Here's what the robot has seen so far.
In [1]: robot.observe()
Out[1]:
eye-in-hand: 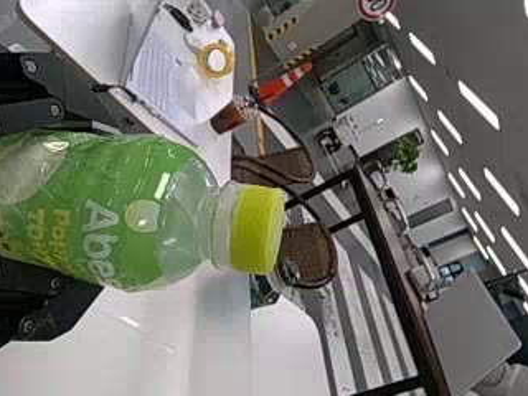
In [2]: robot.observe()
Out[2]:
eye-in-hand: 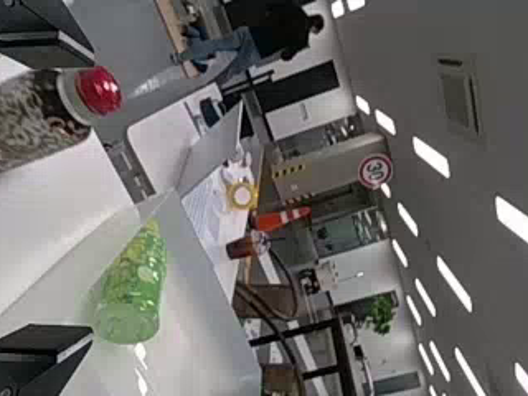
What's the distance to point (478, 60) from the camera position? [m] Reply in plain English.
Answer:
3.16 meters, roughly.
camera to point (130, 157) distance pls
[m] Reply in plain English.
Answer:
It's 0.83 meters away.
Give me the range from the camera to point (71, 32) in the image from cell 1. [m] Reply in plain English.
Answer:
I'd estimate 0.72 meters.
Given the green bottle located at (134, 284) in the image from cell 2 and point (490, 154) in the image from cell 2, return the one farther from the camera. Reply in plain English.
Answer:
Point (490, 154) in the image from cell 2 is deeper.
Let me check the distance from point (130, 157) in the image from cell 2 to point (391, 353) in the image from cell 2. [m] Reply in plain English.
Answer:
Roughly 8.94 meters.
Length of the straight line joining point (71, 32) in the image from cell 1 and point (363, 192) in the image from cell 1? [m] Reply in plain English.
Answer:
Looks like 1.21 meters.
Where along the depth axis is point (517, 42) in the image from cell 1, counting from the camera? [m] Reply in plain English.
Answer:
Somewhere near 3.45 meters.
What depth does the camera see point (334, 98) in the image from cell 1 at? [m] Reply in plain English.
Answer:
It's roughly 8.77 meters from the lens.
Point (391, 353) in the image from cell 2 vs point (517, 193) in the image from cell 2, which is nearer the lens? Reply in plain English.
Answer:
Should be point (517, 193) in the image from cell 2.
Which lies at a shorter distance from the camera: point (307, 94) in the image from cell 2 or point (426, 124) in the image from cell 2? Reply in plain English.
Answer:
Point (426, 124) in the image from cell 2 is nearer the lens.
